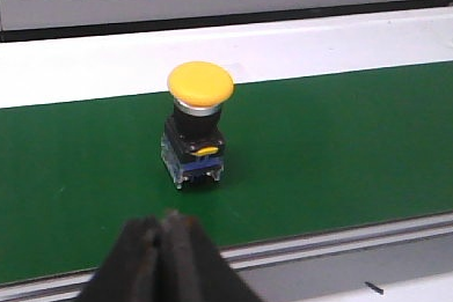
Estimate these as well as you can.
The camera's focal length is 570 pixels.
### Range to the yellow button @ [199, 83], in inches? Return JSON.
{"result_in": 12.3}

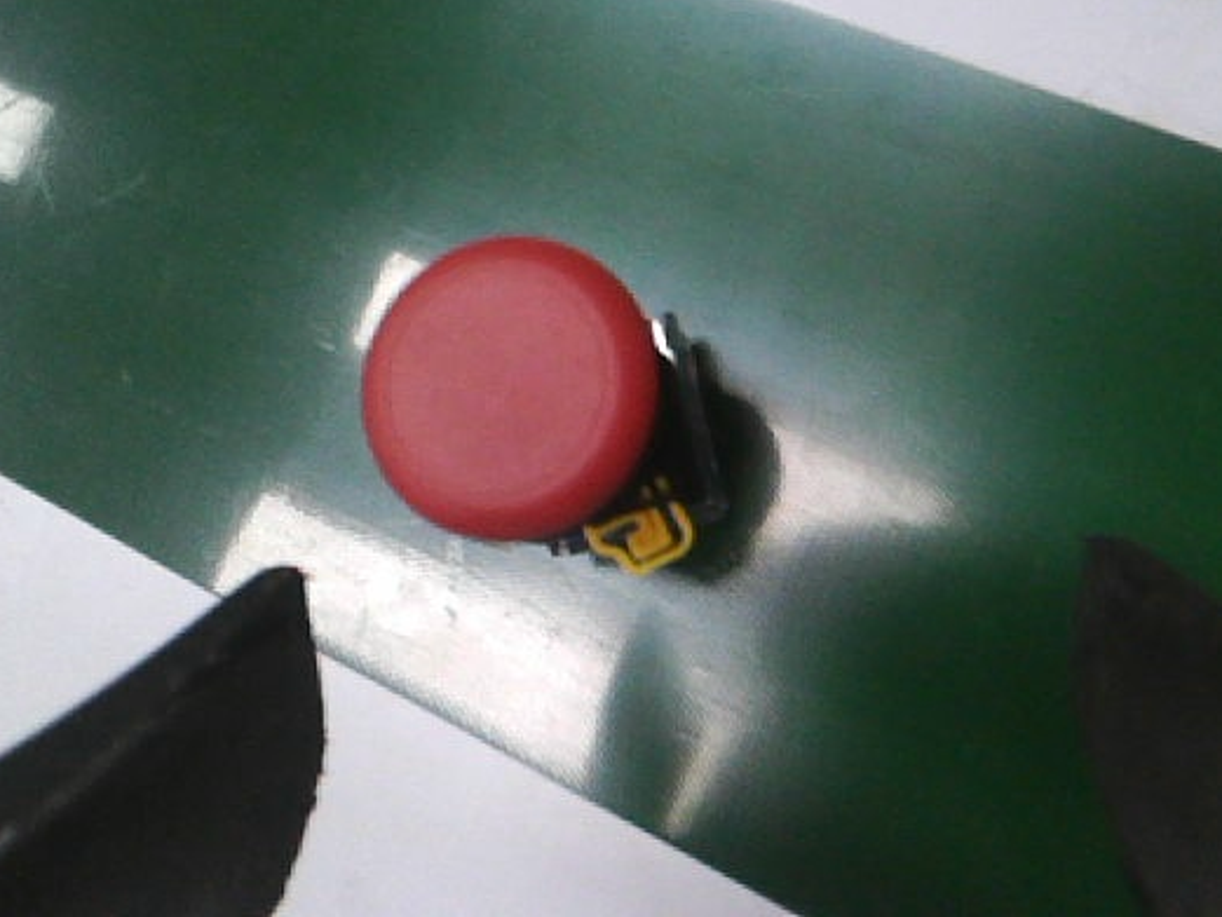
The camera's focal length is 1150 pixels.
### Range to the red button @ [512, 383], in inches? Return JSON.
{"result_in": 5.5}

